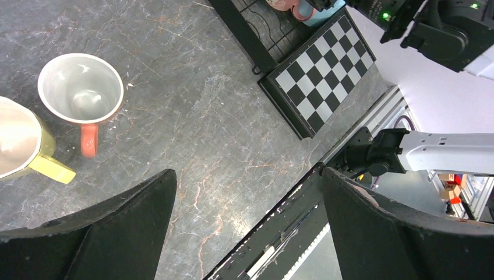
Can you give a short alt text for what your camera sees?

Two cups and a black-and-white checkered panel on a grey tabletop, with a robot arm off to the right.

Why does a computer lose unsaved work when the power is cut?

Unsaved work is usually held in RAM, which loses its contents without power.

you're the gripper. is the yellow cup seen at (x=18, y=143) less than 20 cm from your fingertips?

no

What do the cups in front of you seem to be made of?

They seem to be made of glazed ceramic, though smooth plastic is possible.

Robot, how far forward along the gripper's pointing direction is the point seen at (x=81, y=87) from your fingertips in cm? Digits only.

20.2

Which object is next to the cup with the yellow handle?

The cup with the reddish handle

